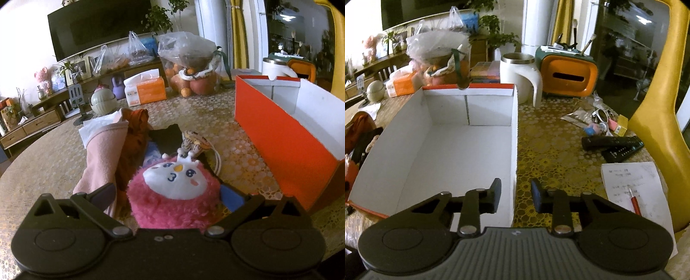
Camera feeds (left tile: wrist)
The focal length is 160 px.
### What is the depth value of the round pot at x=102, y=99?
460 millimetres or so.

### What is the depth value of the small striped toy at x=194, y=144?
246 millimetres or so.

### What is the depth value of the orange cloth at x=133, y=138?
236 millimetres or so.

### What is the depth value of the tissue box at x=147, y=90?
479 millimetres or so.

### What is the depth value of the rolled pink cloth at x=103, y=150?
196 millimetres or so.

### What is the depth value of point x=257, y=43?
1226 millimetres or so.

